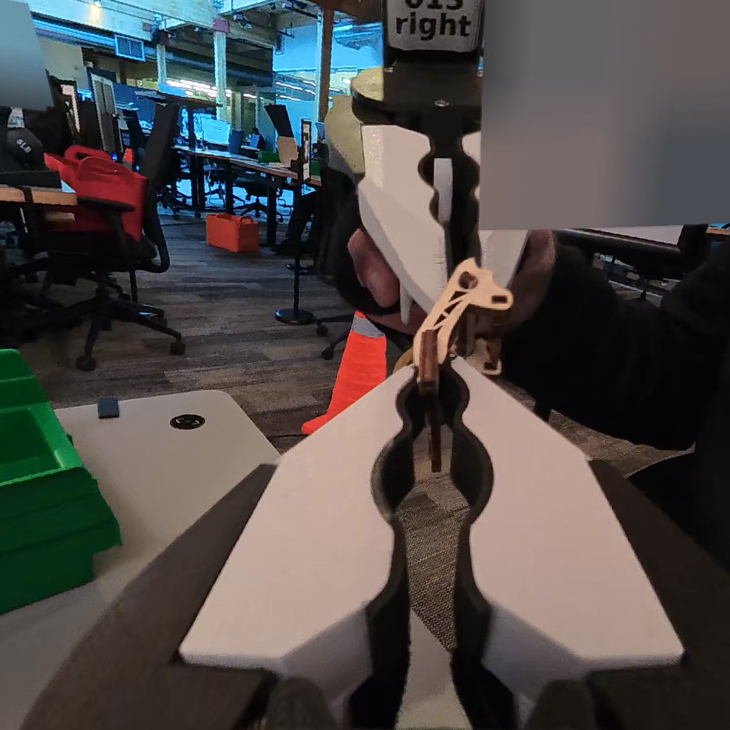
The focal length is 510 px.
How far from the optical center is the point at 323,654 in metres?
0.063

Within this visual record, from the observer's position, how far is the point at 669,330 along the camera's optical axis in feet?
1.220

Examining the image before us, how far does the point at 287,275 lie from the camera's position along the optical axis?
4367 mm

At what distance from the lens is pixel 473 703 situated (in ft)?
0.941

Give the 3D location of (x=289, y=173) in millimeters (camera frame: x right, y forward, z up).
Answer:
(-539, 4306, 1465)

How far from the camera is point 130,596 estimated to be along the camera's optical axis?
0.073 m

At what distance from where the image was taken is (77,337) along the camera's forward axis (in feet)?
8.651

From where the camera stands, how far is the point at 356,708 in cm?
28.5

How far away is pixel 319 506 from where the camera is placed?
0.279 ft

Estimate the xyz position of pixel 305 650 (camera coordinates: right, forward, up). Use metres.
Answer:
(-0.007, 0.062, -0.036)

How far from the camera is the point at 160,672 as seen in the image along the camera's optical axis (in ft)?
0.204

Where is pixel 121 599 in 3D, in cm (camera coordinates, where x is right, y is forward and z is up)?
(-3.3, 7.3, -3.3)

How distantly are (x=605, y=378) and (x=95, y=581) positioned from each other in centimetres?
39.0

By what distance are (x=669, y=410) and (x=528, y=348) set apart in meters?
0.140
